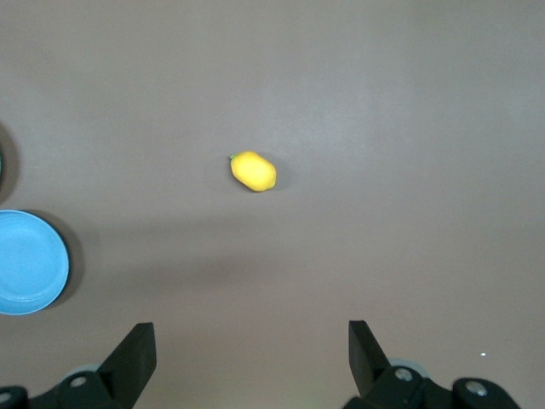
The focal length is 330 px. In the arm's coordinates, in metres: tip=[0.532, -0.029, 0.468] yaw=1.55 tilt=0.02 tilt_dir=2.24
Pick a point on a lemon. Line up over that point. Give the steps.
Lemon: at (252, 169)
Going straight down, the gripper lands at: (262, 211)
Error right in the picture: about -0.016 m
Error up in the picture: about 0.079 m
Picture right, in the arm's axes = (cos(yaw), sin(yaw)) = (cos(1.55), sin(1.55)) = (0.021, 1.000)
Picture up, in the arm's axes = (-sin(yaw), cos(yaw)) = (-1.000, 0.021)
Move = error right * picture right + error up * picture up = -0.016 * (0.021, 1.000) + 0.079 * (-1.000, 0.021) = (-0.079, -0.014) m
Target = tip + move = (0.532, -0.029) + (-0.079, -0.014) = (0.453, -0.043) m
Distance to move = sqrt((-0.079)^2 + (-0.014)^2) = 0.080 m
Lined up already (within 0.02 m)? 0.080 >= 0.02, so no
